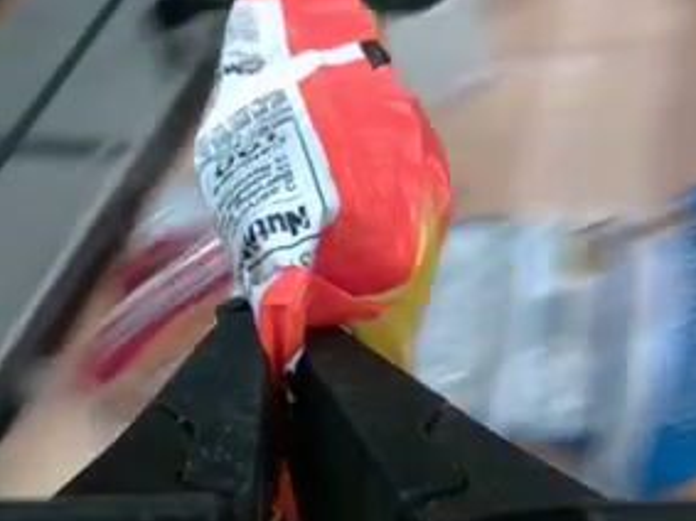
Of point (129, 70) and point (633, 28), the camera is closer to point (633, 28).
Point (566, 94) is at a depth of 552 millimetres.
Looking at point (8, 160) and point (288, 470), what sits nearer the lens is point (288, 470).
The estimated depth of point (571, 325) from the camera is 399 millimetres.
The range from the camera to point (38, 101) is 2309 millimetres.
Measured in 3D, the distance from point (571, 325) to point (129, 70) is 2116 millimetres.
